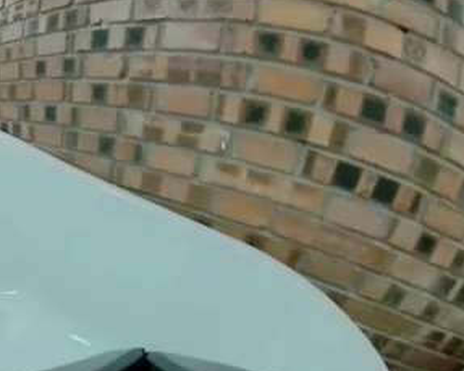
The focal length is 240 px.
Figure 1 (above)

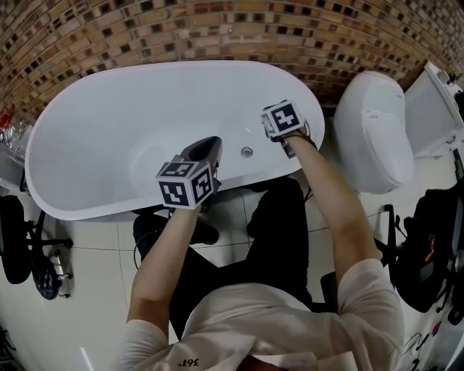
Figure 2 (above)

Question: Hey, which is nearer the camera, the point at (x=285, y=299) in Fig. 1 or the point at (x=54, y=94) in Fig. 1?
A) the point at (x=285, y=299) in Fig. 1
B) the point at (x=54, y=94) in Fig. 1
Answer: A

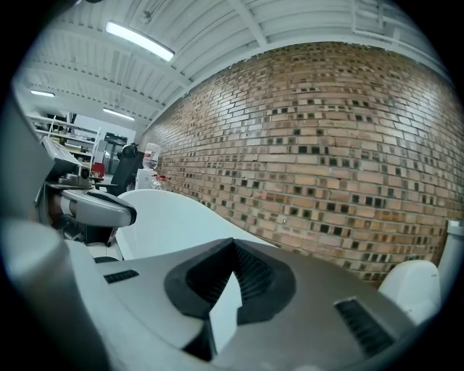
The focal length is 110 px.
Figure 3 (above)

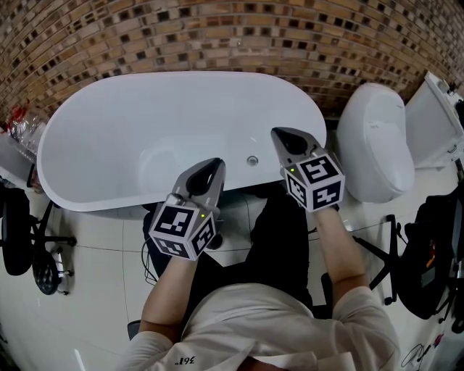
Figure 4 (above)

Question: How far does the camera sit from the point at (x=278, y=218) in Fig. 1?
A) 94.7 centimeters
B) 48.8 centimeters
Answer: B

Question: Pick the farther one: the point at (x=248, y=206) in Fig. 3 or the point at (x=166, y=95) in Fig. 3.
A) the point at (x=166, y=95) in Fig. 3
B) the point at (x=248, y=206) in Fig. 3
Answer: A

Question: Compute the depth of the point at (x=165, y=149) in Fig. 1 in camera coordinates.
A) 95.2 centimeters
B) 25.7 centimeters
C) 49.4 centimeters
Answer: C

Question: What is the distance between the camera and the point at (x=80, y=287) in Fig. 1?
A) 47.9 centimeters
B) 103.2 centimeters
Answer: A

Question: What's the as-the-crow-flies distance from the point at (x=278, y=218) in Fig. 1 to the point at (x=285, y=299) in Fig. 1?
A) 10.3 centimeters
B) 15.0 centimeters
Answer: B

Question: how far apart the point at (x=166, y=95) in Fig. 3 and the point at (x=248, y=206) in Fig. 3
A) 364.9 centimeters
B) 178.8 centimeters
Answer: A

